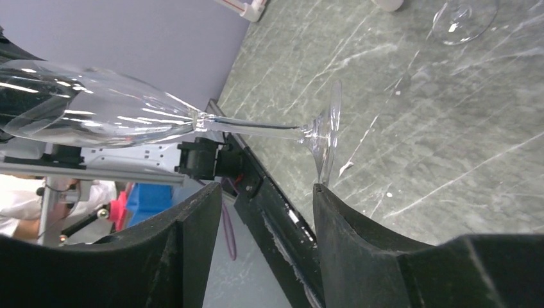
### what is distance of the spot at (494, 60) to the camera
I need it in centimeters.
30.6

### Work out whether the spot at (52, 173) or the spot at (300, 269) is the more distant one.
spot at (52, 173)

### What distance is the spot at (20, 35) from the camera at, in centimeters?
57.5

